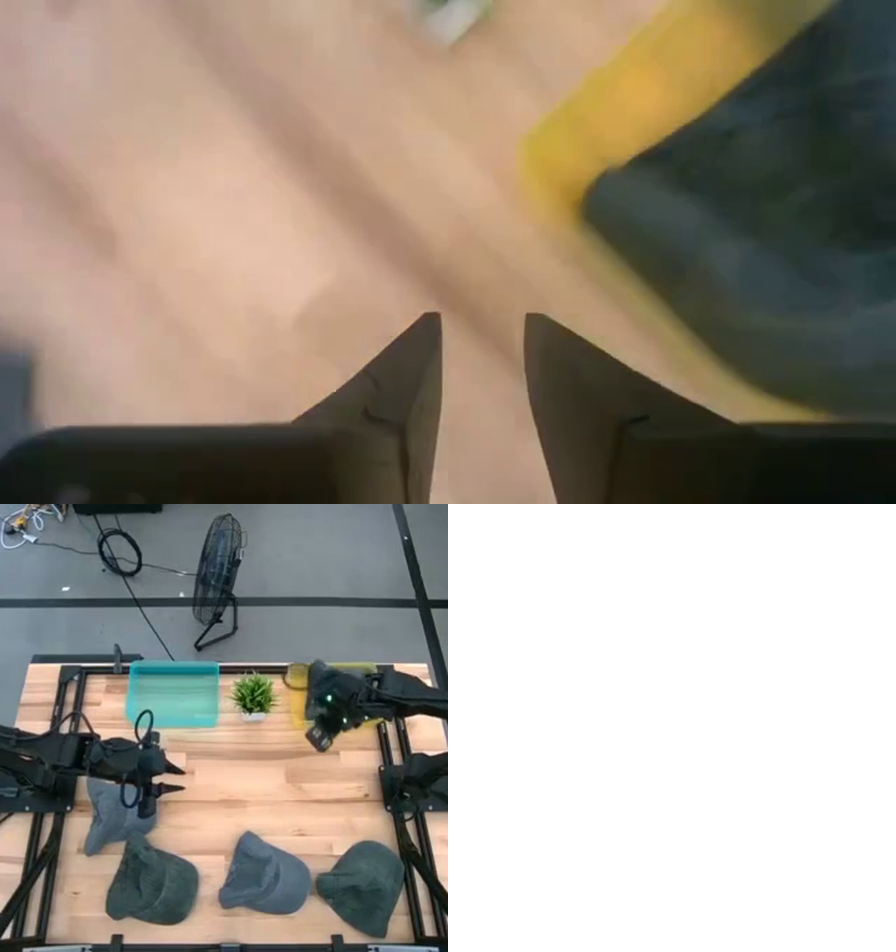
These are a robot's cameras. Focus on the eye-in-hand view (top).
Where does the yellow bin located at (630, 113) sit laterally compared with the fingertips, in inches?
4.0 inches right.

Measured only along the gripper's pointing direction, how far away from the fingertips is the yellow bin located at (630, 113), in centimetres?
19.4 centimetres.

